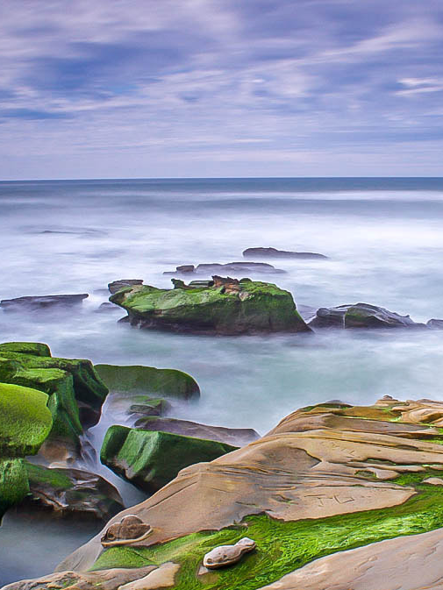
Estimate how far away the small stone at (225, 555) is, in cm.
326.0
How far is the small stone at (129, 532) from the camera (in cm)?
380.1
